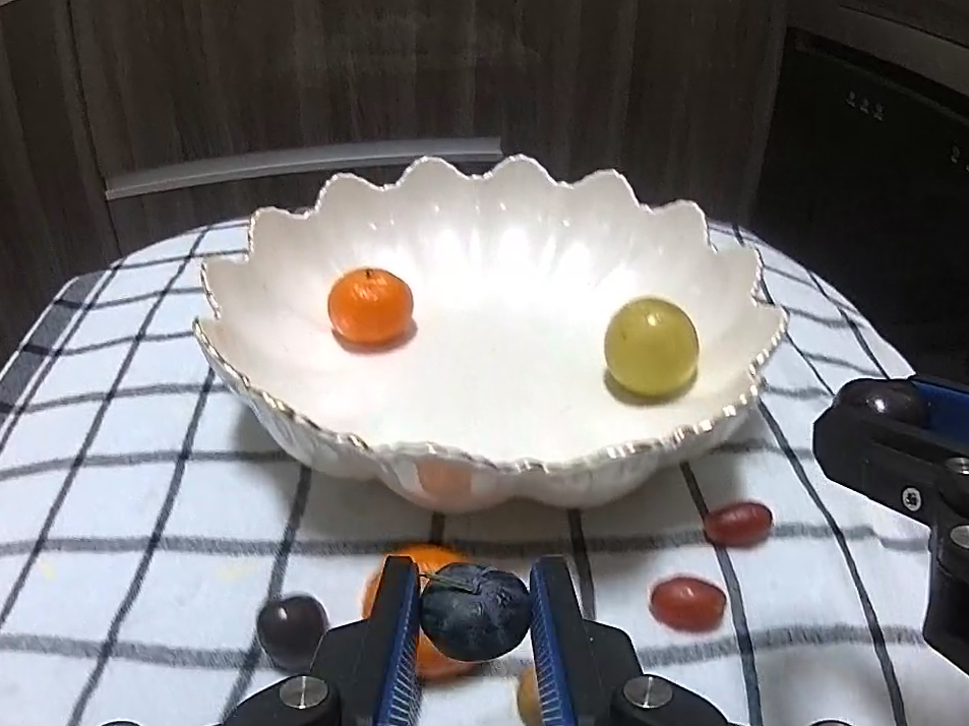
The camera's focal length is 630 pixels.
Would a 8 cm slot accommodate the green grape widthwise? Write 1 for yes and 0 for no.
1

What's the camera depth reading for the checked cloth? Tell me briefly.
Close to 24.1 cm.

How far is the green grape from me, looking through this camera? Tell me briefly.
It's roughly 28.3 cm from the lens.

